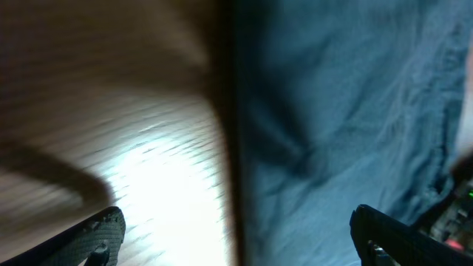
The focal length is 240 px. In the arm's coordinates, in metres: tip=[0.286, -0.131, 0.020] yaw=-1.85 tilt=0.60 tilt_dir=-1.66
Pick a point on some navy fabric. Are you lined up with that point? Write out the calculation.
Navy fabric: at (335, 38)
Going straight down, the gripper lands at: (199, 182)
Offset right in the image ≈ 0.090 m
Offset up in the image ≈ 0.070 m
Image right, in the arm's axes = (cos(yaw), sin(yaw)) = (cos(-1.85), sin(-1.85)) = (-0.276, -0.961)
Image up, in the arm's axes = (-sin(yaw), cos(yaw)) = (0.961, -0.276)
Move = offset right × image right + offset up × image up = 0.090 × (-0.276, -0.961) + 0.070 × (0.961, -0.276) = (0.042, -0.106) m
New position = tip + move = (0.286, -0.131) + (0.042, -0.106) = (0.328, -0.237) m
Distance to move = √(0.042² + (-0.106)²) = 0.114 m
Lined up (within 0.02 m)? 0.114 ≥ 0.02, so no
